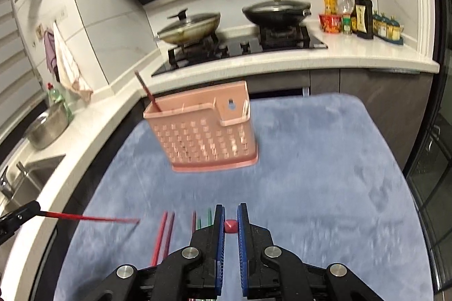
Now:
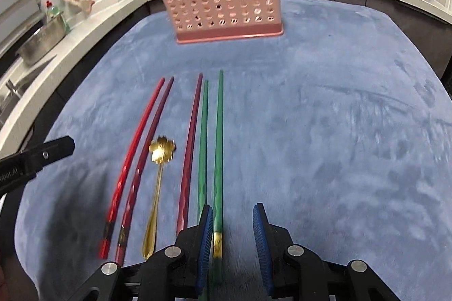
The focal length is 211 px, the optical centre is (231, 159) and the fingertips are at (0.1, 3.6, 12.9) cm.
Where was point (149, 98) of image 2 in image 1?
[157, 230]
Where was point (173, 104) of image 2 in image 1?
[176, 238]
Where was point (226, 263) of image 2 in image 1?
out of view
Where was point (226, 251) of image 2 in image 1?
out of view
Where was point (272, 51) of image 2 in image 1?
[248, 183]
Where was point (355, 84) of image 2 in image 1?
[312, 211]
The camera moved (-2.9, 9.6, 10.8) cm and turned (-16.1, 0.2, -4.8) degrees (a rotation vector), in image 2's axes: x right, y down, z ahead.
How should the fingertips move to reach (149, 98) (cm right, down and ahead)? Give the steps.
Same point in image 1: (157, 230)
Lens distortion: too large to triangulate
Estimated depth ~ 26.3 cm
Right of the camera ~ -11.3 cm
Down from the camera ~ -8.4 cm
Offset = (right, down, depth) - fingertips = (-11.3, -8.4, 26.3) - (0.1, 3.6, 12.9) = (-11.4, -12.0, 13.4) cm
Between the fingers? no
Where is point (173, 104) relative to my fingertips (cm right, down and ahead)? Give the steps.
Same point in image 1: (176, 238)
Lens distortion: too large to triangulate
Estimated depth ~ 24.6 cm
Right of the camera ~ -7.2 cm
Down from the camera ~ -6.8 cm
Offset = (right, down, depth) - fingertips = (-7.2, -6.8, 24.6) - (0.1, 3.6, 12.9) = (-7.3, -10.4, 11.7) cm
Between the fingers? no
